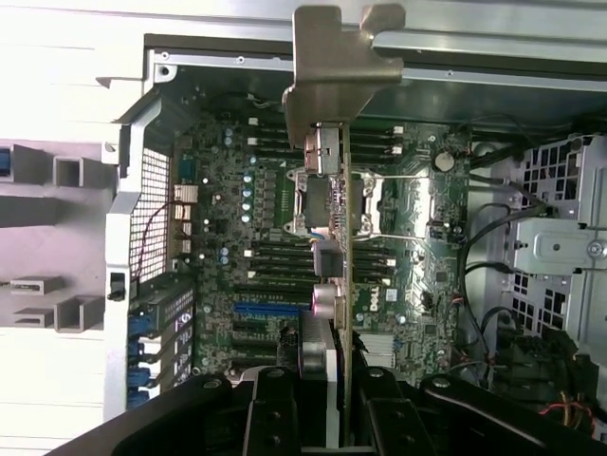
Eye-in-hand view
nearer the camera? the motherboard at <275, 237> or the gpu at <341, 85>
I'd say the gpu.
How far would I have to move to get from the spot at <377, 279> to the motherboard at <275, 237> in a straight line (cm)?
Around 11.6 centimeters, point to point.
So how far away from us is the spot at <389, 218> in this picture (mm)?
Close to 395 millimeters.
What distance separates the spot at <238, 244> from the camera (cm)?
Around 39.9 centimeters.
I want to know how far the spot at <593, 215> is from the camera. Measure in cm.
I'd say 31.9 centimeters.
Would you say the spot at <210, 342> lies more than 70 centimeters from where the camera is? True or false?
False.
